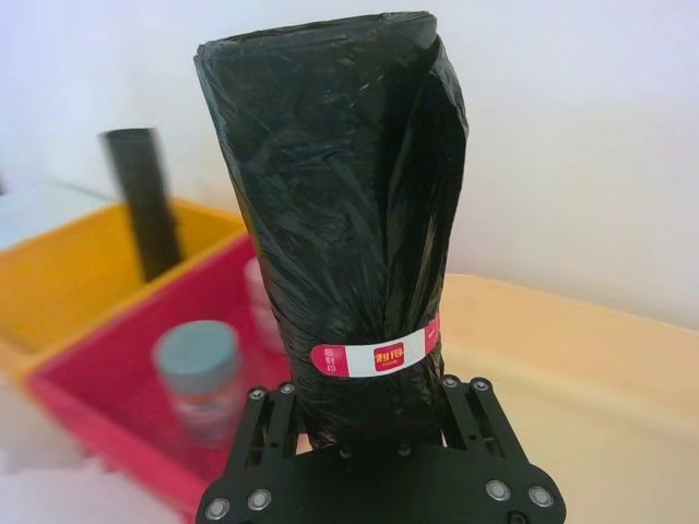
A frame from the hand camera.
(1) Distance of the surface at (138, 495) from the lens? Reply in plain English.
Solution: Somewhere near 27.6 cm.
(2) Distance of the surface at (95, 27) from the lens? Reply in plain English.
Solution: Somewhere near 48.8 cm.
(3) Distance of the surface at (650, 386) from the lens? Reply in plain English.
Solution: Somewhere near 32.1 cm.
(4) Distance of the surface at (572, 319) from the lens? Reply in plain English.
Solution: Somewhere near 32.8 cm.
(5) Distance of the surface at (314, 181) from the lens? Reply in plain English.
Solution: Somewhere near 8.2 cm.
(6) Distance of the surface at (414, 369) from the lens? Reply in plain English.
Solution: Somewhere near 11.1 cm.
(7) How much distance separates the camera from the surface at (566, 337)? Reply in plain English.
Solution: Roughly 33.6 cm from the viewpoint.
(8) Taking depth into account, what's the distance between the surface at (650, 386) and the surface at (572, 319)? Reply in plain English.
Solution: That's roughly 7.6 cm.
